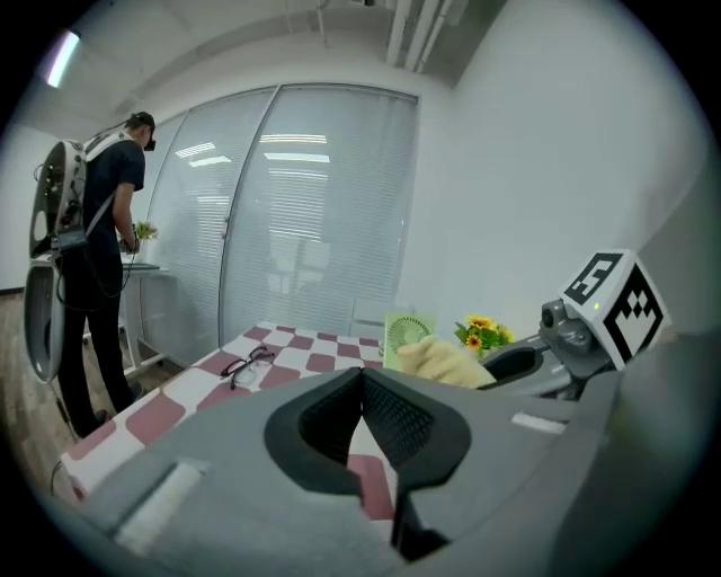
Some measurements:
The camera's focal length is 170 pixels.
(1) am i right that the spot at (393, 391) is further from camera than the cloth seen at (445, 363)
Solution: No
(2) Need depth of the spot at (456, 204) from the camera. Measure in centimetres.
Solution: 87.6 centimetres
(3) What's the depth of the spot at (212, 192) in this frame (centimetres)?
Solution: 84.7 centimetres
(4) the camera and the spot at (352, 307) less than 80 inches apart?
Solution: Yes
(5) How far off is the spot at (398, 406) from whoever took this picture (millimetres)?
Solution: 69 millimetres
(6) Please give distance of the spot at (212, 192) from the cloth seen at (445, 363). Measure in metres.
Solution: 1.470 metres
